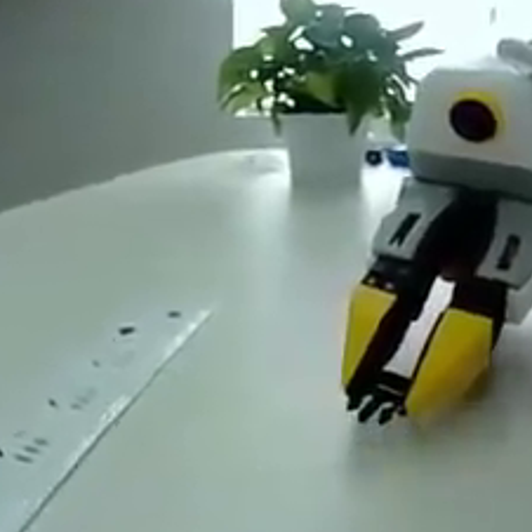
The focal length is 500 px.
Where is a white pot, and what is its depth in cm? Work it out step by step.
Location: (326, 156)
Edges: (288, 153), (363, 153)
Size in the image = 363 - 288 = 75 px
Actual size: about 13.1 cm
Distance from the camera = focal length * actual size / size in the image = 500 * 13.1 / 75 = 87.3 cm
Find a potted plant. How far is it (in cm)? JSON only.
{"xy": [326, 71], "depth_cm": 67.6}
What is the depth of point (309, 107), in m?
0.785
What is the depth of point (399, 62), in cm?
76.0
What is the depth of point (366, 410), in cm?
19.5
